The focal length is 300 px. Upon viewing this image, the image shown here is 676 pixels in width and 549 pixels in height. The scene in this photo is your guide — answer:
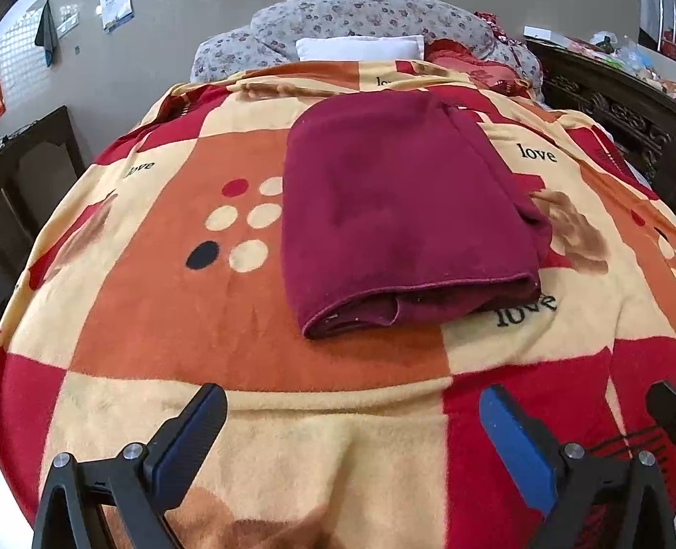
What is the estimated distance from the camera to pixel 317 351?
165 millimetres

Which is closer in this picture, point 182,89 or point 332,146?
point 332,146

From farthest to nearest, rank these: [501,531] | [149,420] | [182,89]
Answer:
[182,89] → [149,420] → [501,531]

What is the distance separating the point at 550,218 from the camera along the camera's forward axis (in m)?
0.24

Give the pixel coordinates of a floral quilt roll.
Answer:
[355, 16]

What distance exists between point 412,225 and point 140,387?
0.20 meters

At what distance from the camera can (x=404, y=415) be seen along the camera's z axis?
13.4 centimetres

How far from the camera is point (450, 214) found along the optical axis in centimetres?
19.0

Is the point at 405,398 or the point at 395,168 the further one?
the point at 395,168

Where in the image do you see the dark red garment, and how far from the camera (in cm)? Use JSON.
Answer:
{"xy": [404, 204], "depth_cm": 20.1}

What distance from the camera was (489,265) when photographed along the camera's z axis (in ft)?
0.51

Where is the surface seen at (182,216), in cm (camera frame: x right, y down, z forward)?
(-15.0, -5.8, 25.9)

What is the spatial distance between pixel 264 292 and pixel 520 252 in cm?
16.5

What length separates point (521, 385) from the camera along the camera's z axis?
135 millimetres

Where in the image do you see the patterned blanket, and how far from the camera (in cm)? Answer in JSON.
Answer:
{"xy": [306, 457], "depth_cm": 12.2}

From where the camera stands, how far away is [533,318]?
0.16m

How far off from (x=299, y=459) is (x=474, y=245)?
153 mm

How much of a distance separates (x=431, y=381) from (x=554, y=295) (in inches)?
4.73

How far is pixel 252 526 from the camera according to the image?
9.7 centimetres

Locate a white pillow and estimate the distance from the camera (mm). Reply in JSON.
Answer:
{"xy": [360, 48], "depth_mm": 745}

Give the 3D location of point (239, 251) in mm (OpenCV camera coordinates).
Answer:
(-77, -19, 226)
